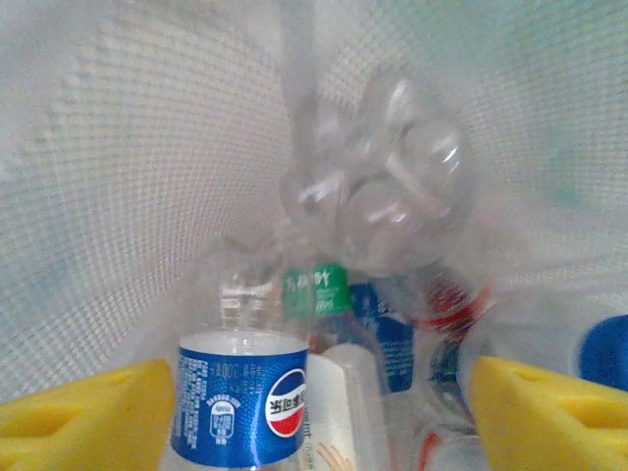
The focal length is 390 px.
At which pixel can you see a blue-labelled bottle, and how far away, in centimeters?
[241,397], 15.0 centimeters

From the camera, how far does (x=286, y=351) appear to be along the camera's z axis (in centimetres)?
15.9

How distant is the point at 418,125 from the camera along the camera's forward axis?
4.32 inches

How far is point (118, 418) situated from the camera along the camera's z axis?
6.7cm

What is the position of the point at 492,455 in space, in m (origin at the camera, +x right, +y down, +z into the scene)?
(0.037, 0.046, 0.079)

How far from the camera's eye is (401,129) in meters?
0.111

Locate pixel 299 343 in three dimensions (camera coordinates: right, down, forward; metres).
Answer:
(-0.006, 0.047, 0.166)

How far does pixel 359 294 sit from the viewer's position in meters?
0.243

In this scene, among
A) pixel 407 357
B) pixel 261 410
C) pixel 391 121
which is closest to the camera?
pixel 391 121

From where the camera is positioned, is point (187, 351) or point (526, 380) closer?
point (526, 380)

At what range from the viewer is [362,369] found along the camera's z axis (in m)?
0.201

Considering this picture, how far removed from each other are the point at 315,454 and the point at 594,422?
134 millimetres

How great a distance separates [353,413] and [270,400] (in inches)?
2.08

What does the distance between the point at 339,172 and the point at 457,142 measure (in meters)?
0.034

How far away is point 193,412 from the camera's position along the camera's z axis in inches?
6.00

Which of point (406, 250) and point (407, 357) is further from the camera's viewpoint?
point (407, 357)

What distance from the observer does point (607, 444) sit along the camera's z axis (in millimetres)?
57

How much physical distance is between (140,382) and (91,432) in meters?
0.019
